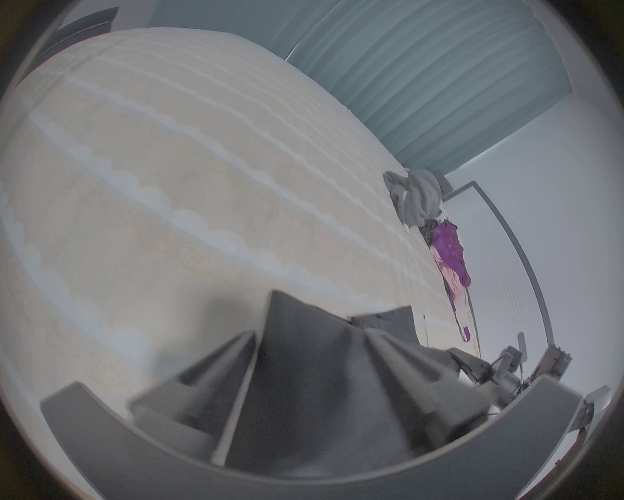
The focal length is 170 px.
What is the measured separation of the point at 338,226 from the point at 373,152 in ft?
1.79

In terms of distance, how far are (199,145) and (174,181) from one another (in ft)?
0.16

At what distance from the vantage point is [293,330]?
0.10 m

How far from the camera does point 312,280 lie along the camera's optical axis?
136 mm

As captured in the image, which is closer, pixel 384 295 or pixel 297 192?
pixel 297 192

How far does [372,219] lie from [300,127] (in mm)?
199

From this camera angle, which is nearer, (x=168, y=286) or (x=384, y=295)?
(x=168, y=286)

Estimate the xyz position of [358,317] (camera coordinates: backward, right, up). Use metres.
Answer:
(-0.150, 0.044, -0.063)

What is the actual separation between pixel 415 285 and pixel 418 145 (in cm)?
154.2

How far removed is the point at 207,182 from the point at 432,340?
0.40m

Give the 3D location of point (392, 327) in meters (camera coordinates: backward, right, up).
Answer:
(-0.171, 0.093, -0.087)

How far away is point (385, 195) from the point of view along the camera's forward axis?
1.235ft

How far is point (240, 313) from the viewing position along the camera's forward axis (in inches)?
3.60

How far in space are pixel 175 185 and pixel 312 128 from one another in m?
0.28

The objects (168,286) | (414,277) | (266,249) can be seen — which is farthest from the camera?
(414,277)

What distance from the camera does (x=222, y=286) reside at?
3.60 inches

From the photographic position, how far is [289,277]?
123 mm

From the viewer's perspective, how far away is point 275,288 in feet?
0.37

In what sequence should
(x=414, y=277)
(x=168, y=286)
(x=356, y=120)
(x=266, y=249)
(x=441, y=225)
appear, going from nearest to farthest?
(x=168, y=286), (x=266, y=249), (x=414, y=277), (x=441, y=225), (x=356, y=120)

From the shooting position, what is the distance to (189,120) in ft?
0.38

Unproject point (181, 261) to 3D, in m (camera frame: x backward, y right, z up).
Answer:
(-0.081, -0.074, -0.006)

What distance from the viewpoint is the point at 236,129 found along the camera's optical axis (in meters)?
0.15

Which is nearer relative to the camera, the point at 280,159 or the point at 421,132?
the point at 280,159
